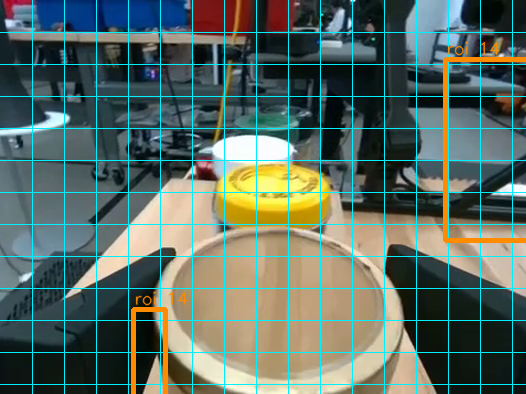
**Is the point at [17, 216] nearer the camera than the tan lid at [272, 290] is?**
no

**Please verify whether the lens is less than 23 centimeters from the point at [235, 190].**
yes

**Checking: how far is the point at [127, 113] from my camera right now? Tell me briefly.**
Roughly 250.5 centimeters from the viewpoint.

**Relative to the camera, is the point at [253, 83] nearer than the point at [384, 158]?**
no

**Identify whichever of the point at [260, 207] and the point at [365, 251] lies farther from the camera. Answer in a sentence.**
The point at [365, 251] is the farther one.

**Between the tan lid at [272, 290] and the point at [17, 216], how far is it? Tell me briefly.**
Looks like 251.8 centimeters.

